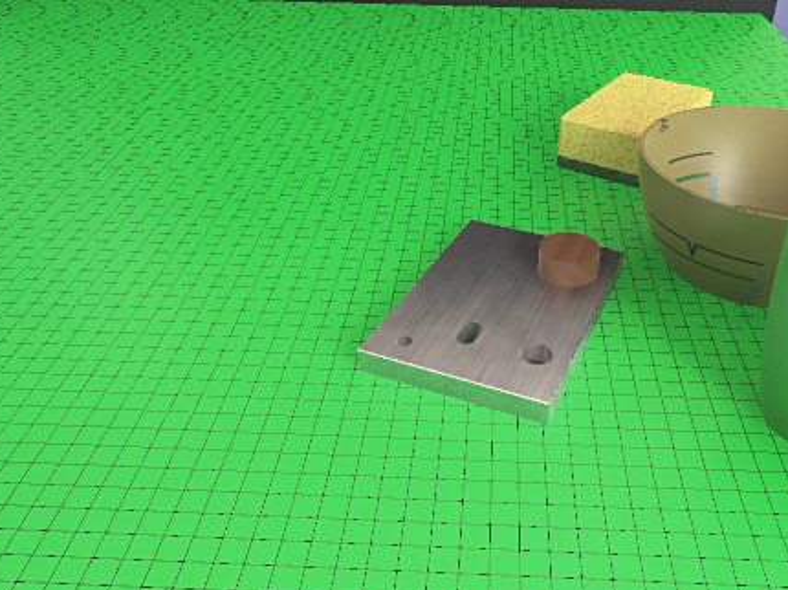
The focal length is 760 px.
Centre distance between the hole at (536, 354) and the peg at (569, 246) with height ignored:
0.062 m
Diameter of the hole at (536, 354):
0.013 m
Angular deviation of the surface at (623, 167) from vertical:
2°
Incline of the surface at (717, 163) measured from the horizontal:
70°
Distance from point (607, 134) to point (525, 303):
0.151 m
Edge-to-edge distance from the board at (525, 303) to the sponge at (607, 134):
0.088 m
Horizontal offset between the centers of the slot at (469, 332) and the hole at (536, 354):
0.029 m
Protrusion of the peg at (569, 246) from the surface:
0.012 m
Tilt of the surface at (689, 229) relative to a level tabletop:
77°
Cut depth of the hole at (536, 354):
0.008 m
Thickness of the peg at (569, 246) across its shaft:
0.026 m
